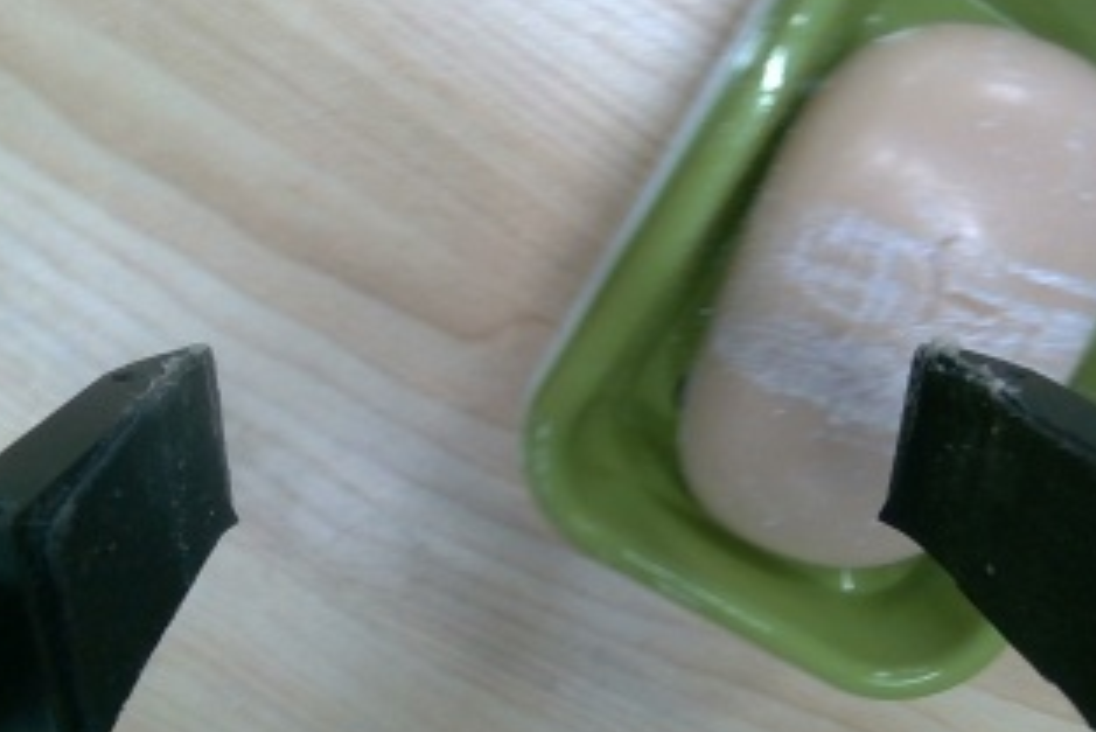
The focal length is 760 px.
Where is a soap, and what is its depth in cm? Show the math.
Pixel: (912, 288)
Endpoints: (793, 556), (1033, 35)
Size in the image = sqrt((1033 - 793)^2 + (556 - 35)^2) = 574 px
Real size: about 9.3 cm
Depth = focal length * real size / size in the image = 760 * 9.3 / 574 = 12.3 cm
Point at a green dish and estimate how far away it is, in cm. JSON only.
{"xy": [618, 446], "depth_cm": 14.3}
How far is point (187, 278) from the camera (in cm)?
15.9
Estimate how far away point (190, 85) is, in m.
0.148
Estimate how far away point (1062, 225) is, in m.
0.119
